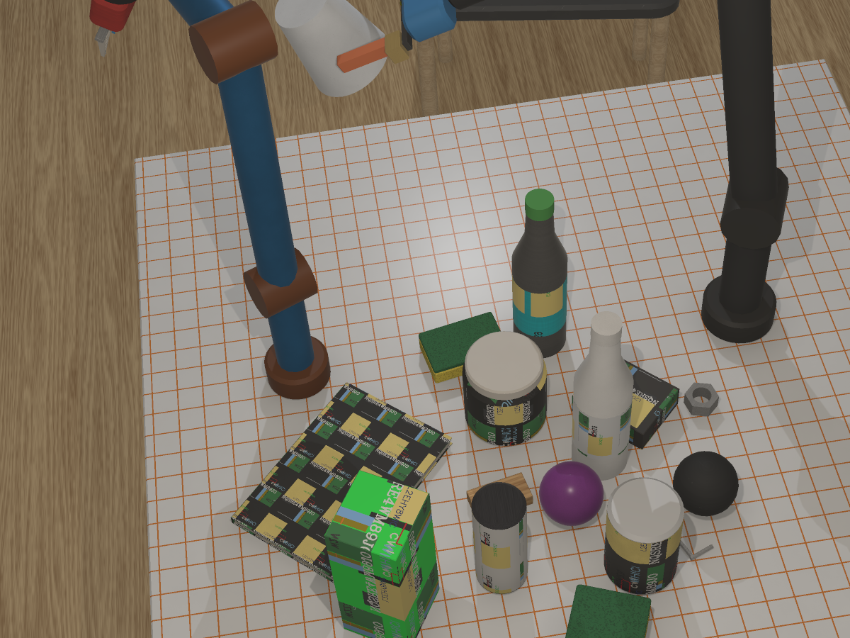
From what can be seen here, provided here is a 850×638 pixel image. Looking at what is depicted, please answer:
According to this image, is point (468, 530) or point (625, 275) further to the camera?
point (625, 275)

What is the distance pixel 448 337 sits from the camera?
5.686 ft

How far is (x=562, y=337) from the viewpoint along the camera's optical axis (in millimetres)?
1729

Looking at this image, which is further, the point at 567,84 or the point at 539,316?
the point at 567,84

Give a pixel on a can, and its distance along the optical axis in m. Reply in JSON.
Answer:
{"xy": [642, 535], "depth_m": 1.463}

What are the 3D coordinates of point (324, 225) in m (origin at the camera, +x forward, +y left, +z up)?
(1.885, 0.124, 0.114)

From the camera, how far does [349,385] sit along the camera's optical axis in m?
1.716

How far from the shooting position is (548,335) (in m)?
1.708

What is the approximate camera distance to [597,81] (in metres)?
2.978

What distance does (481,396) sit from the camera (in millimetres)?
1610

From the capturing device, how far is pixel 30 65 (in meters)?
3.106

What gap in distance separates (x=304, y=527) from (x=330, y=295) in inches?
12.73

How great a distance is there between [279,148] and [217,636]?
2.257 ft

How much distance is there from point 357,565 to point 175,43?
192.9cm

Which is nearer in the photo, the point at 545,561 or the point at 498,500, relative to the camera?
the point at 498,500

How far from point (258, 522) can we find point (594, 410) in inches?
14.68

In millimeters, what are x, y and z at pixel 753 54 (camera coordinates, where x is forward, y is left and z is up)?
(1431, -306, 246)

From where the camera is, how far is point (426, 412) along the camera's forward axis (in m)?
1.702

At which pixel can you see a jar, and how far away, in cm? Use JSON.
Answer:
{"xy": [504, 388], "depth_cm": 159.4}
